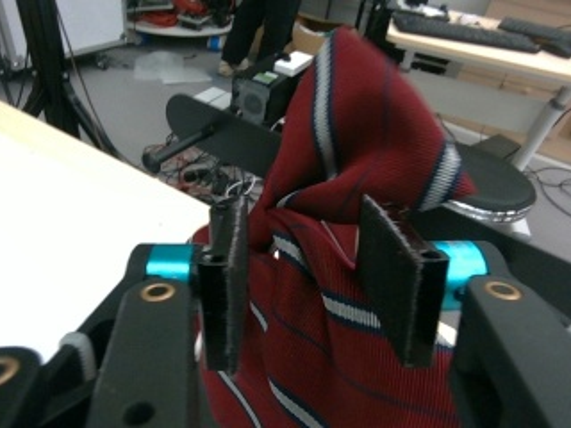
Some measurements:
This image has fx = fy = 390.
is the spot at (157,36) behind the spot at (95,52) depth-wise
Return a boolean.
True

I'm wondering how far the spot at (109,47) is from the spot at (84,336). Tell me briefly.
distance from the spot at (84,336) to the spot at (109,47) is roughly 249.0 cm

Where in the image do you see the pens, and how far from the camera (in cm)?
The camera can't see the pens from here.

